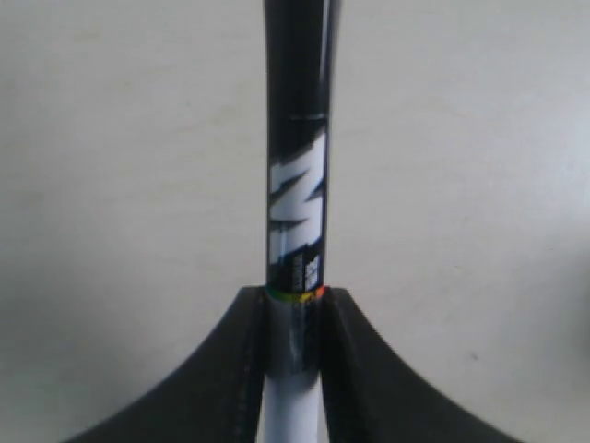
Looking through the camera, the surface at (489,352) is about 18.7 centimetres away.
The distance from the camera to the surface at (444,75) is 17.1 centimetres.
Relative to the camera, the surface at (247,191) sits at a depth of 15.7 centimetres.
The surface at (108,337) has a depth from the camera of 15.1 centimetres.
From the camera's viewpoint, the farther of the surface at (494,223) and the surface at (211,161) is the surface at (494,223).
The straight-line distance between the surface at (494,223) and the surface at (211,161) is 11.4 centimetres.
